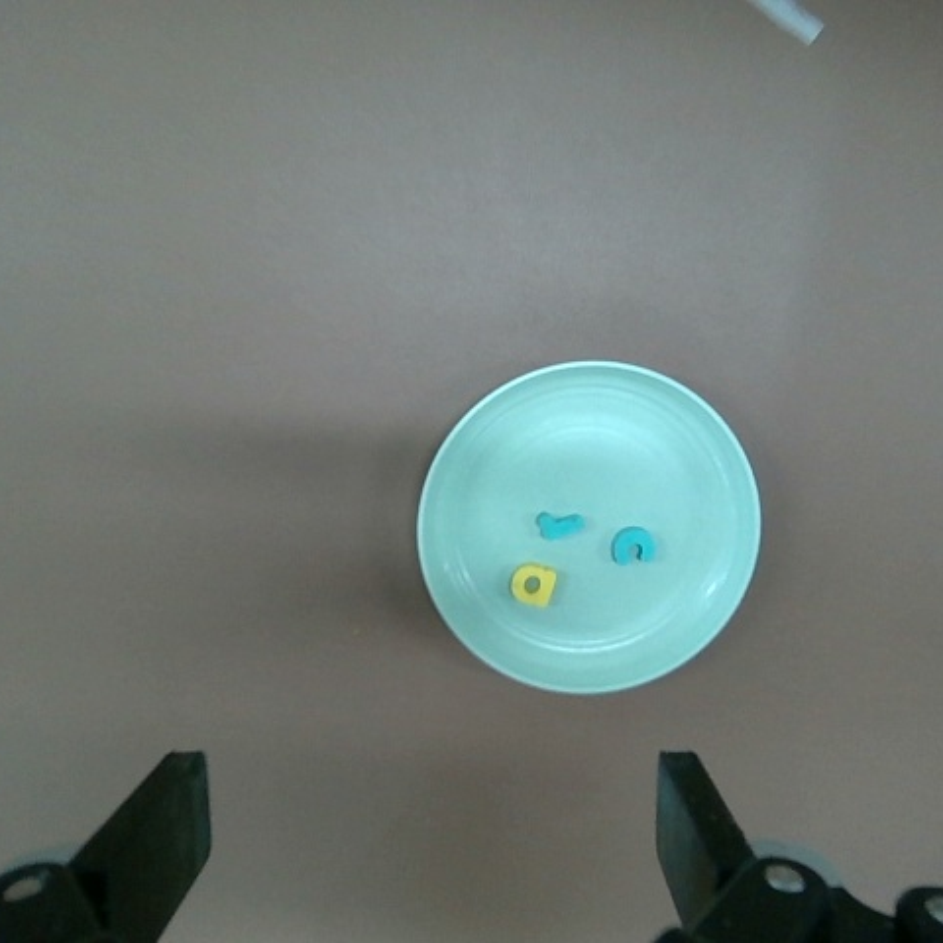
> sideways and vertical correction to aim the gripper at the green plate @ column 635, row 423? [cm] A rough figure will do. Reply in plain English.
Move the gripper 10 cm right and 7 cm up.
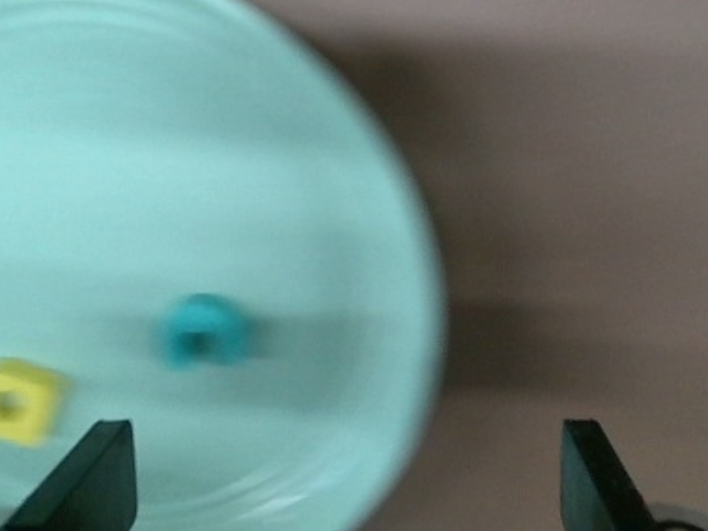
> sideways and vertical correction to aim the gripper at the teal letter @ column 204, row 330? [cm] A rough figure will do. Reply in plain English.
Move the gripper 5 cm left and 1 cm up.
